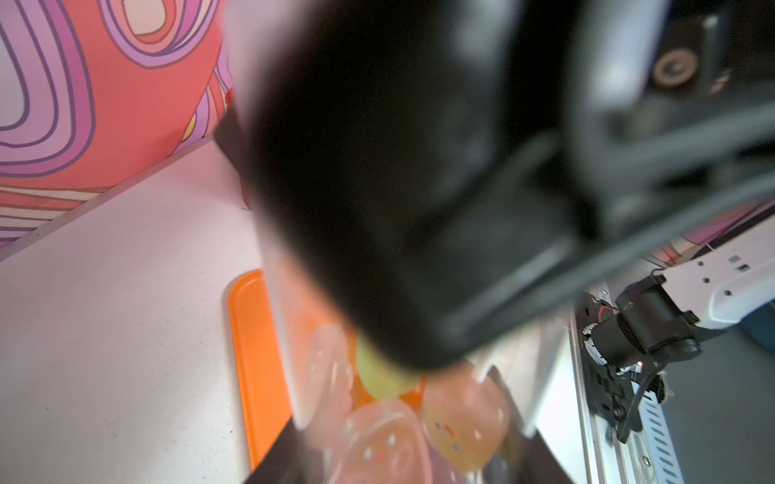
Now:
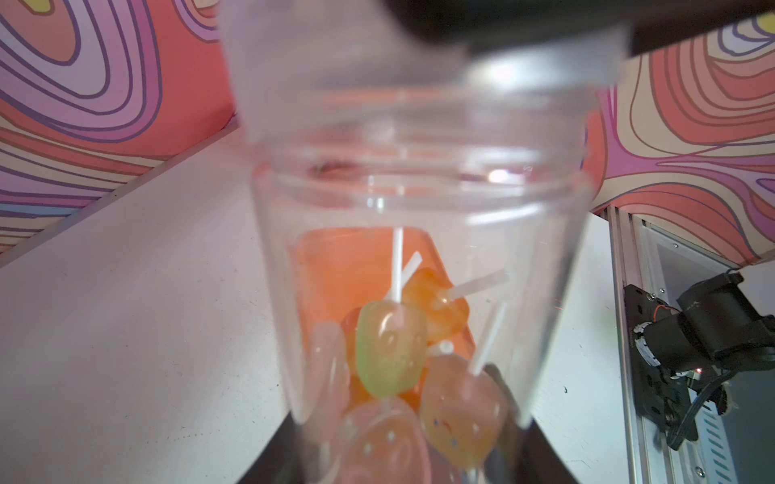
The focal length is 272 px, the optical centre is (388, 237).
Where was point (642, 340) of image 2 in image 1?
[590, 341]
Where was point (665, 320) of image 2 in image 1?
[608, 320]
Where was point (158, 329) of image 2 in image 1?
[88, 385]
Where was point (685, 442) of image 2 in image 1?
[632, 433]
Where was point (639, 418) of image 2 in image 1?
[592, 416]
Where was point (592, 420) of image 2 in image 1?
[551, 424]
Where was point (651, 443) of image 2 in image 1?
[603, 439]
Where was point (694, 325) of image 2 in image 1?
[630, 324]
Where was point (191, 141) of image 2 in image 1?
[133, 170]
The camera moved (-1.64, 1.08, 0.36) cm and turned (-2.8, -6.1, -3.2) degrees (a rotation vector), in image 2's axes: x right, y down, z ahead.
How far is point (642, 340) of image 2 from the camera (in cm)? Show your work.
In image 1: (590, 341)
Lens distortion: small
Corrected for the turn = (590, 341) rotated by (2.8, 6.1, 3.2) degrees = (628, 347)
Shift in x = 628 - 642 = -14 px
Pixels from centre = 628 - 388 = 240 px
Depth = (focal length * move right - pixels from centre * move ahead) / shift = (272 * (-1.64) - 240 * 0.36) / (-14) = (-446.08 - 86.4) / (-14) = -532.48 / (-14) = 38.0 cm
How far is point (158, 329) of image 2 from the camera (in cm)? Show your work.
In image 1: (88, 385)
Lens distortion: small, but non-square pixels can throw off triangulation
Depth ~ 28.7 cm
